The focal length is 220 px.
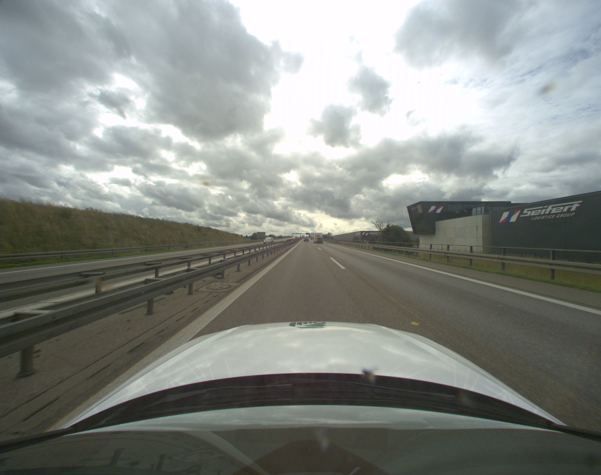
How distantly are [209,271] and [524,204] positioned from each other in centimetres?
8712

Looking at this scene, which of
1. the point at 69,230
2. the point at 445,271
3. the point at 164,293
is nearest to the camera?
the point at 164,293

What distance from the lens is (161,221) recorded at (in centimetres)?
4825

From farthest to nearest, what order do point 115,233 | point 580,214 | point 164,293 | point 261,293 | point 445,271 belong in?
1. point 580,214
2. point 115,233
3. point 445,271
4. point 261,293
5. point 164,293

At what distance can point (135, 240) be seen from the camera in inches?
1277

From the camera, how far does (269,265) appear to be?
12.6 meters

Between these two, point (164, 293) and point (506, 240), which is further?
point (506, 240)

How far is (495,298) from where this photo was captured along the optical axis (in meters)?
5.43

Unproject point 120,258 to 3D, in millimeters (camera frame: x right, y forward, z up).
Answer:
(-14234, 17409, -1735)

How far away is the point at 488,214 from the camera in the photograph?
258 feet

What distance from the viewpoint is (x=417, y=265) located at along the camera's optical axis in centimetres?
1168

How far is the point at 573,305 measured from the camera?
4856 millimetres

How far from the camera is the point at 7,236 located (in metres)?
18.9

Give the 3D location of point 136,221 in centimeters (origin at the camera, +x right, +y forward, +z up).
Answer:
(-2912, 3892, 253)

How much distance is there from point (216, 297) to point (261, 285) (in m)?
1.57

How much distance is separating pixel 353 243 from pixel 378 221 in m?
9.47

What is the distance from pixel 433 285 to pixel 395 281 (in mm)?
1101

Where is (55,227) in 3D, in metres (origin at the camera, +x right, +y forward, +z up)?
(-26.14, 23.61, 0.93)

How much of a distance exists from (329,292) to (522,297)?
469 centimetres

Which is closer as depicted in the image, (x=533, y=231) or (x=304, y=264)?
(x=304, y=264)

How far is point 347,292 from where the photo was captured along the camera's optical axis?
6.11 m

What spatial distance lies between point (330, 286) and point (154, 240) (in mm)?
38415

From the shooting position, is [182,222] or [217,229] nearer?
[182,222]
